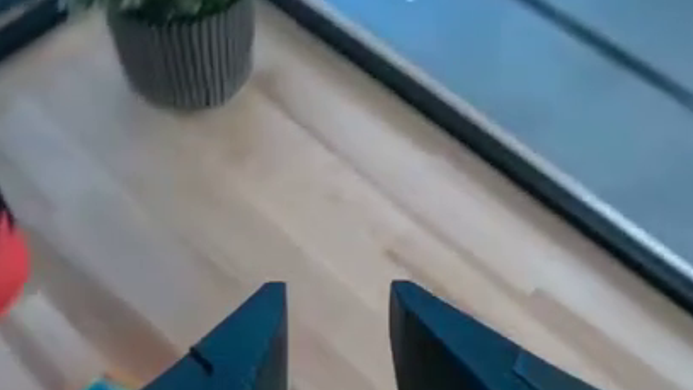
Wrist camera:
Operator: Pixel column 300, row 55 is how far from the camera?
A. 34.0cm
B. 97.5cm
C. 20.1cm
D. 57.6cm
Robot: D
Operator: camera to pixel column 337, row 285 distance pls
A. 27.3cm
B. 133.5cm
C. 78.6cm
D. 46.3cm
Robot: D
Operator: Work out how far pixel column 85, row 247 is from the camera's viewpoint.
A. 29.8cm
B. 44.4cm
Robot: B
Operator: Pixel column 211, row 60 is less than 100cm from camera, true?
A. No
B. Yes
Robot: B
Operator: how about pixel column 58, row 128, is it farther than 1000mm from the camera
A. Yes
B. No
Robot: B
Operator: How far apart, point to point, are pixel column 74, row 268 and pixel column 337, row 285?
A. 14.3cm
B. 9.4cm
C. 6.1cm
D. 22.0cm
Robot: D
